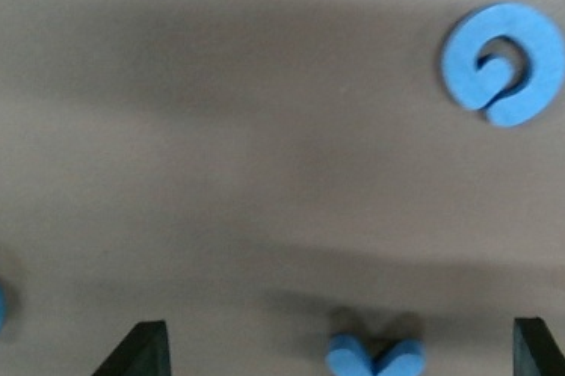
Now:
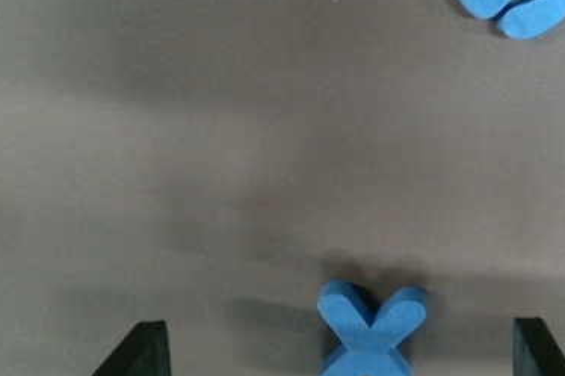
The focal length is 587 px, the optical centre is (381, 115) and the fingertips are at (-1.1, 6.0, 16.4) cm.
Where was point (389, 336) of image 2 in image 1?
out of view
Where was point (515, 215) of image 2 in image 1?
[502, 274]
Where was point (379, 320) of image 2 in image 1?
[382, 371]
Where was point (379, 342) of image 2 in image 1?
out of view
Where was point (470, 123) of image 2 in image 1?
[462, 195]
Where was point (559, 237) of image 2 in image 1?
[541, 294]
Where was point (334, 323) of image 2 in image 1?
[341, 374]
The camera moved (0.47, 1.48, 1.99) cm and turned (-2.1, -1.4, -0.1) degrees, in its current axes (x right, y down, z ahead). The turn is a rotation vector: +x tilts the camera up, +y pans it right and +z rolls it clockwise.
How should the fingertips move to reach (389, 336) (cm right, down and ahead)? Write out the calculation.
Same point in image 1: out of view, so can't triangulate
Estimated depth ≈ 15.3 cm
Right of the camera = (x - centre x) × depth / focal length = (389 - 381) × 15.3 / 587 = 0.2 cm
Down from the camera = (y - centre y) × depth / focal length = (336 - 115) × 15.3 / 587 = 5.8 cm
Offset = (right, down, depth) - fingertips = (0.2, 5.8, 15.3) - (-1.1, 6.0, 16.4) = (1.3, -0.2, -1.1) cm
Would closing now pinch that exact spot? yes
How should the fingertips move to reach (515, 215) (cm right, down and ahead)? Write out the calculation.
Same point in image 1: (502, 274)
Lens distortion: small
Corrected for the turn = (502, 274) rotated by (2.1, 1.4, 0.1) degrees = (516, 252)
Disparity in y = 252 - 215 = 37 px
Pixels from centre = 252 - 115 = 137 px
Depth = (focal length × move down - pixels from centre × move ahead) / disparity = (587 × 1.48 - 137 × 1.99) / 37 = (868.76 - 272.63) / 37 = 596.13 / 37 = 16.1 cm
Right of the camera = (x - centre x) × depth / focal length = (515 - 381) × 16.1 / 587 = 3.7 cm
Down from the camera = (y - centre y) × depth / focal length = (215 - 115) × 16.1 / 587 = 2.7 cm
Offset = (right, down, depth) - fingertips = (3.7, 2.7, 16.1) - (-1.1, 6.0, 16.4) = (4.8, -3.3, -0.3) cm
Would closing now pinch that exact spot? no
